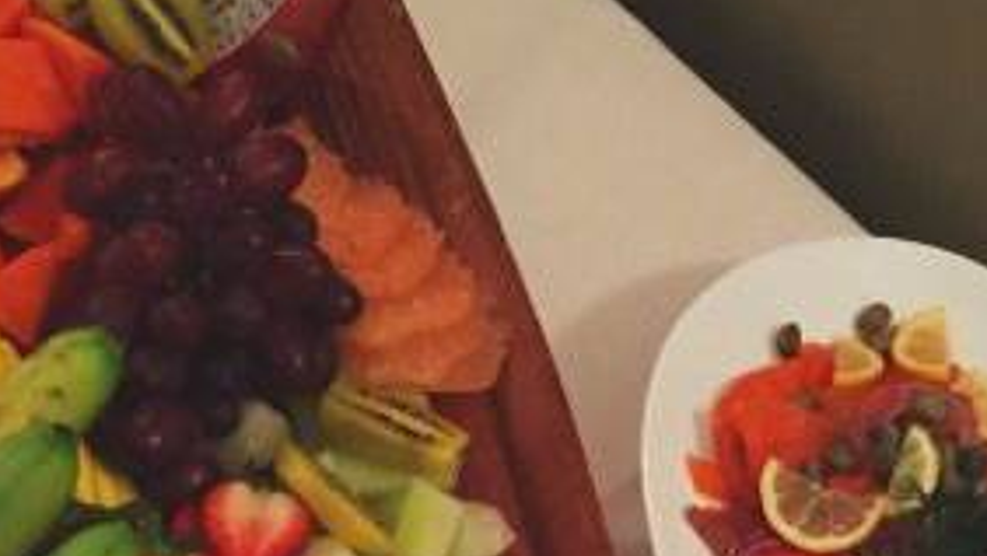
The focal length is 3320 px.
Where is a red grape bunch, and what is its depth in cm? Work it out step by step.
Location: (197, 271)
Edges: (190, 92), (204, 487)
Size in pixels = sqrt((204 - 190)^2 + (487 - 92)^2) = 395 px
Real size: about 11.8 cm
Depth = focal length * real size / size in pixels = 3320 * 11.8 / 395 = 99.2 cm
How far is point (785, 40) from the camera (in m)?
1.279
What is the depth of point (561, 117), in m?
1.231
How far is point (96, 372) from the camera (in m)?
0.970
